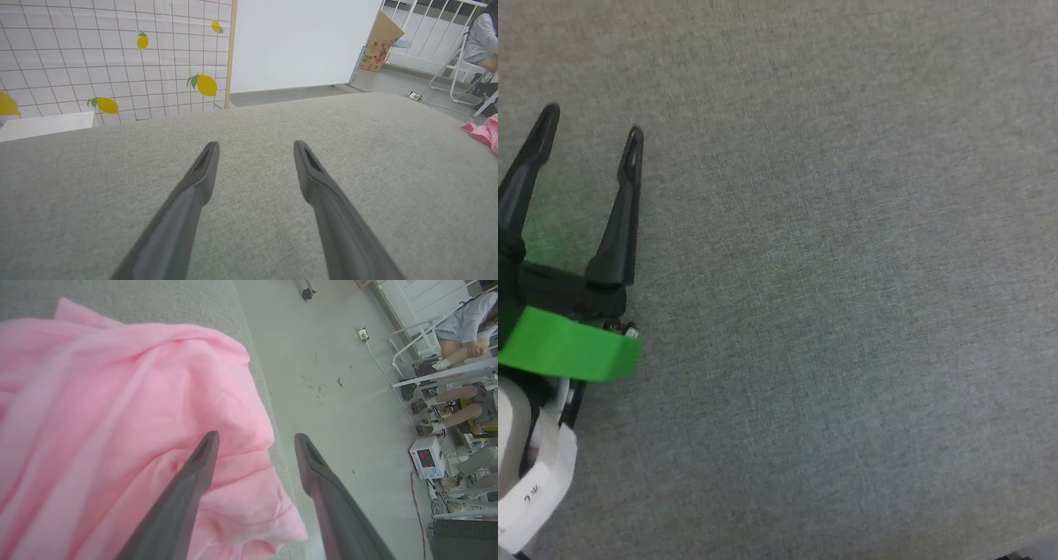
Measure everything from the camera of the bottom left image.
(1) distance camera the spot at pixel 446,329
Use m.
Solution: about 1.38 m
